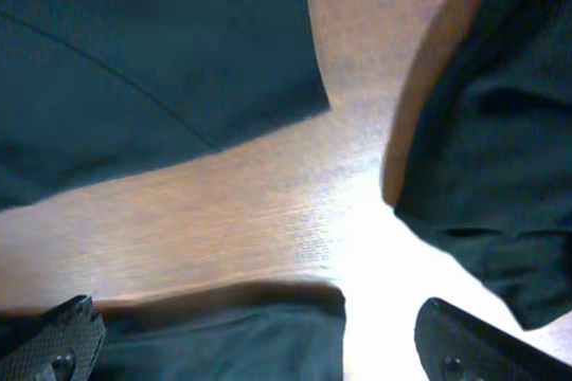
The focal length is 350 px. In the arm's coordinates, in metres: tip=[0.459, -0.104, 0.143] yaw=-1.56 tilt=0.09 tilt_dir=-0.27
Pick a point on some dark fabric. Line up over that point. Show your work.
Dark fabric: at (499, 204)
Where the gripper would land: (253, 166)
Gap right in the picture: about 0.143 m
Gap up in the picture: about -0.011 m
Picture right, in the arm's axes = (cos(yaw), sin(yaw)) = (cos(-1.56), sin(-1.56)) = (0.011, -1.000)
Picture up, in the arm's axes = (-sin(yaw), cos(yaw)) = (1.000, 0.011)
Move = gap right * picture right + gap up * picture up = 0.143 * (0.011, -1.000) + (-0.011) * (1.000, 0.011) = (-0.009, -0.143) m
Target = tip + move = (0.459, -0.104) + (-0.009, -0.143) = (0.450, -0.247) m
Length of the move = sqrt((-0.009)^2 + (-0.143)^2) = 0.143 m
Already lined up (within 0.02 m)? 0.143 >= 0.02, so no
